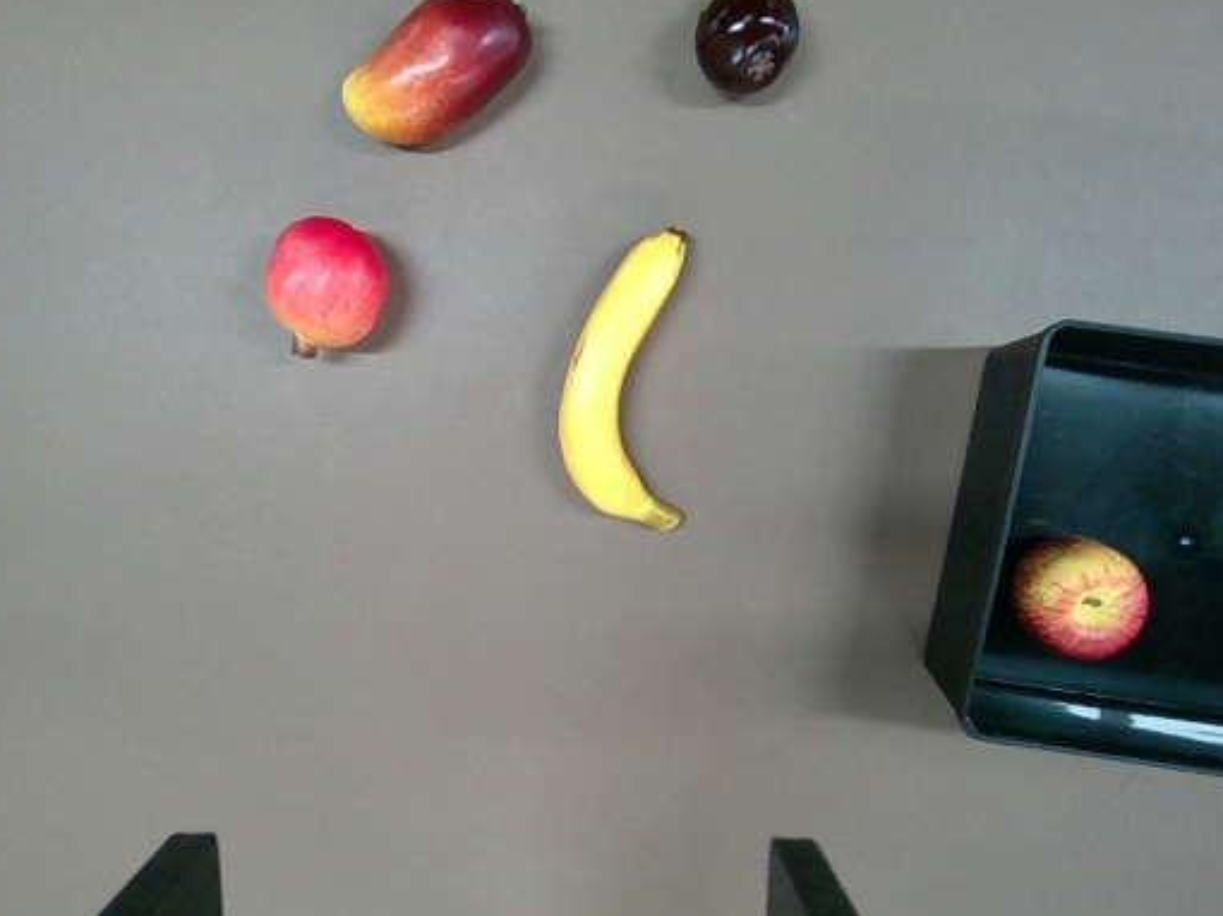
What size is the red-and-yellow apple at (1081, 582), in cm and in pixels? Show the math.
Actual span: about 7.4 cm
Endpoints: (1081, 538), (1081, 660)
Span in the image = 660 - 538 = 122 px
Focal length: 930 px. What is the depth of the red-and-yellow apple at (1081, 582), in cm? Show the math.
Distance = focal length * actual span / span in the image = 930 * 7.4 / 122 = 56.4 cm
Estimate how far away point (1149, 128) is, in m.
0.57
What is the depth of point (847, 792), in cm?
65.5
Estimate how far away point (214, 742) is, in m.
0.69
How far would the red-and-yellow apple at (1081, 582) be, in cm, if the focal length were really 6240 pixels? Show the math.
Distance = focal length * actual span / span in the image = 6240 * 7.4 / 122 = 378.5 cm
